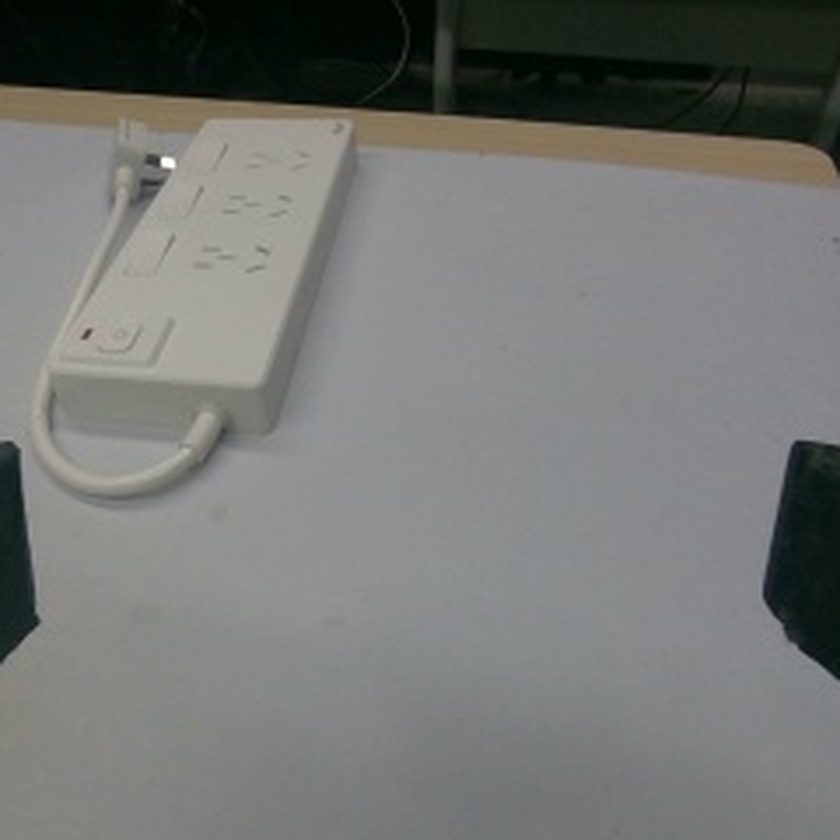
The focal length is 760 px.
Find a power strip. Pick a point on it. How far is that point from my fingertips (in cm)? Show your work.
Where the fingertips would meet: pixel (384, 463), depth ≈ 11.2 cm
Power strip: pixel (180, 344), depth ≈ 29.0 cm
Ahead = object depth - fingertip depth = 29.0 - 11.2 = 17.8 cm
Right of the fingertips ≈ -6.3 cm
Down from the fingertips ≈ -3.5 cm
Distance = √(ahead² + right² + down²) = √(17.8² + (-6.3)² + (-3.5)²) = 19.2 cm
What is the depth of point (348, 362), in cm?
31.5
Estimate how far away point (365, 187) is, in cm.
41.2
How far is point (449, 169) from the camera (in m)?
0.420
